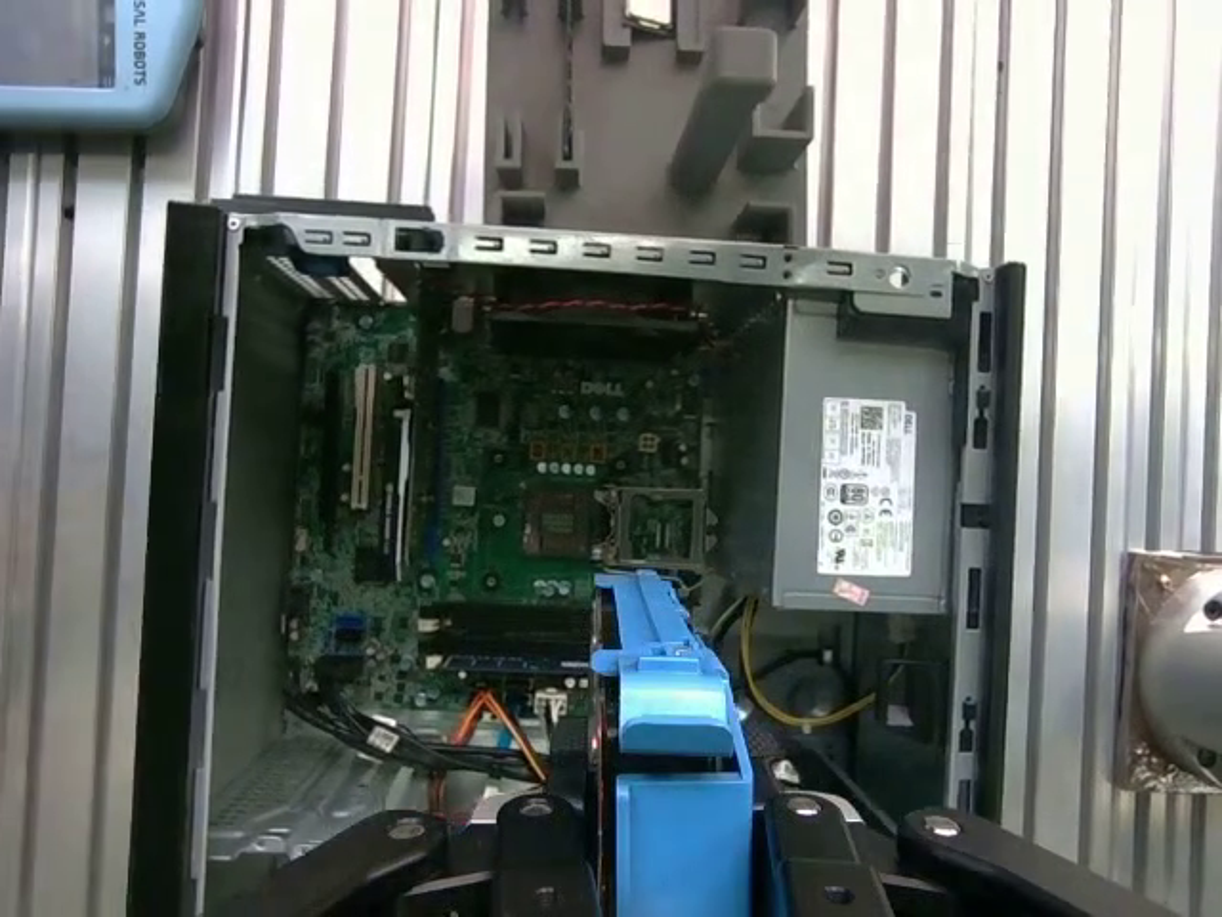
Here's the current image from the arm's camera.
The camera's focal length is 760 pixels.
Tell me the width of the motherboard at (x=482, y=469) in the real world. Reply in plain English.
=> About 24.5 centimeters, judging by the image.
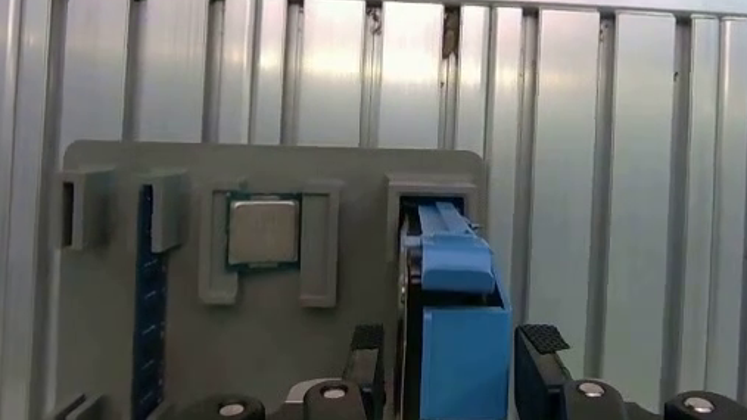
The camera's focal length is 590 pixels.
Tell me the width of the square silver chip in the real world. Reply in plain English.
=> About 3.2 centimeters, judging by the image.
